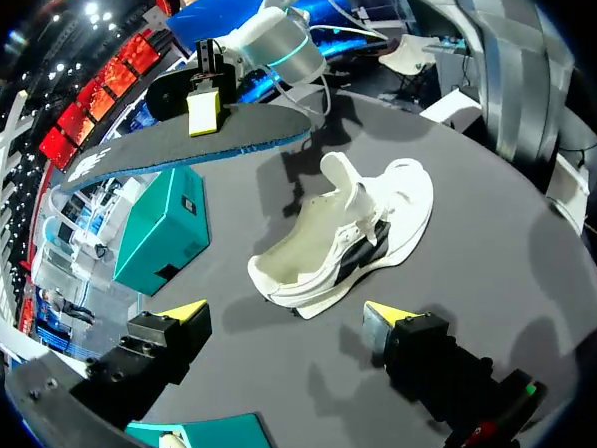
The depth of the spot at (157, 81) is 6.3 inches.
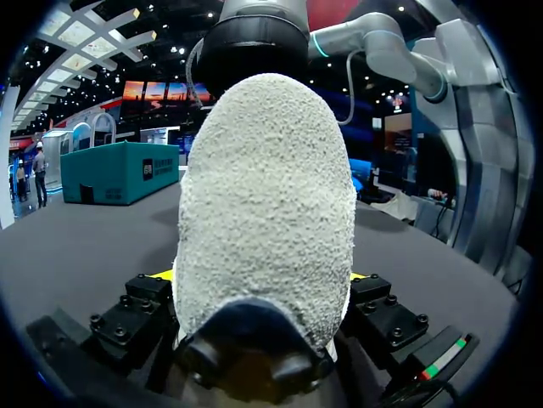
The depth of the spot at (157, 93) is 158.6 inches.
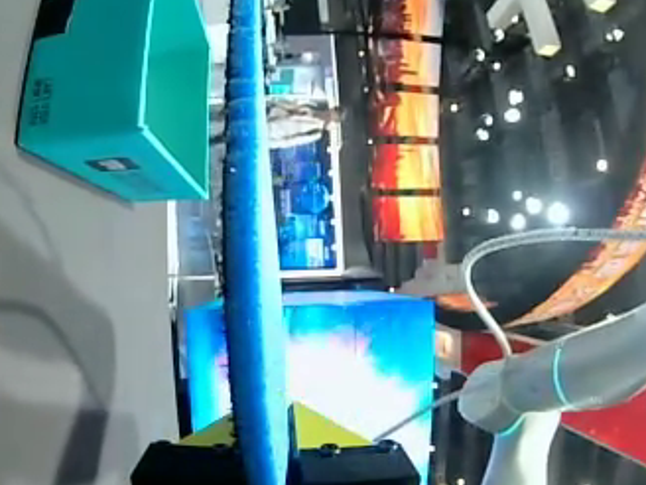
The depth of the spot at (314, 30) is 254.8 inches.
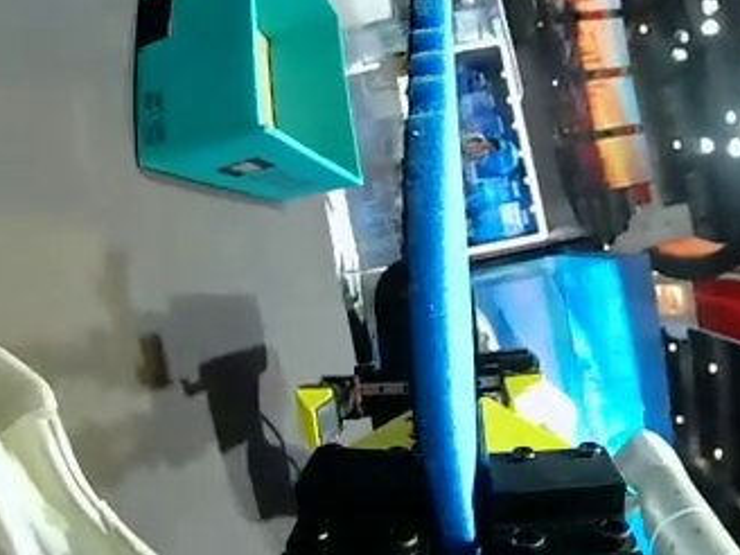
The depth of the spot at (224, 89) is 15.2 inches.
